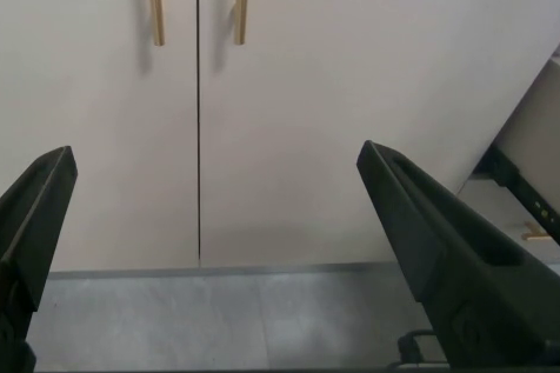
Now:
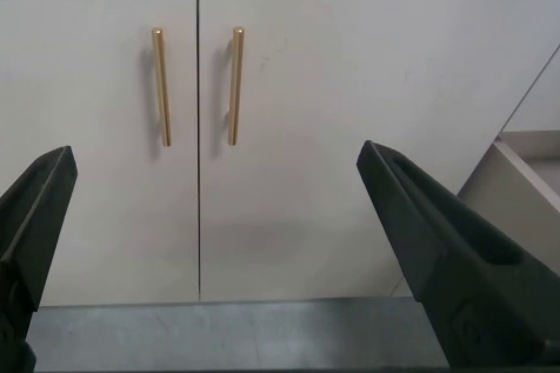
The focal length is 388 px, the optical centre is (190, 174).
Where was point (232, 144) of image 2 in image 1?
[238, 48]
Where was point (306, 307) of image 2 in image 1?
[317, 278]
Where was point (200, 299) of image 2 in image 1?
[201, 265]
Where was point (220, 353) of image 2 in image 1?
[222, 327]
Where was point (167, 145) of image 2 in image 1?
[160, 50]
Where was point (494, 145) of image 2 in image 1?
[550, 58]
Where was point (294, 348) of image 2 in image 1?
[305, 322]
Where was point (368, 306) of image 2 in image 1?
[386, 278]
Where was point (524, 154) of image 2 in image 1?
out of view
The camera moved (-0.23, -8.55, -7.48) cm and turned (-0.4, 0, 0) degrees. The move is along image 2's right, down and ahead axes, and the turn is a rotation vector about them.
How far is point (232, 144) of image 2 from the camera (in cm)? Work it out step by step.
In image 1: (238, 48)
Lens distortion: small
Without the rotation = (238, 48) rotated by (0.4, 0, 0) degrees = (238, 45)
Shift in y = 45 - 144 = -99 px
Pixels from centre = 45 - 174 = -129 px
Depth = (focal length × move down - pixels from centre × move ahead) / shift = (388 × (-8.55) - (-129) × (-7.48)) / (-99) = (-3317.4 - 964.92) / (-99) = -4282.32 / (-99) = 43.3 cm
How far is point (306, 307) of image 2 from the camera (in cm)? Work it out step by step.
In image 1: (317, 278)
Lens distortion: small
Without the rotation = (317, 278) rotated by (0.4, 0, 0) degrees = (317, 275)
Shift in y = 275 - 307 = -32 px
Pixels from centre = 275 - 174 = 101 px
Depth = (focal length × move down - pixels from centre × move ahead) / shift = (388 × (-8.55) - 101 × (-7.48)) / (-32) = (-3317.4 - (-755.48)) / (-32) = -2561.92 / (-32) = 80.1 cm
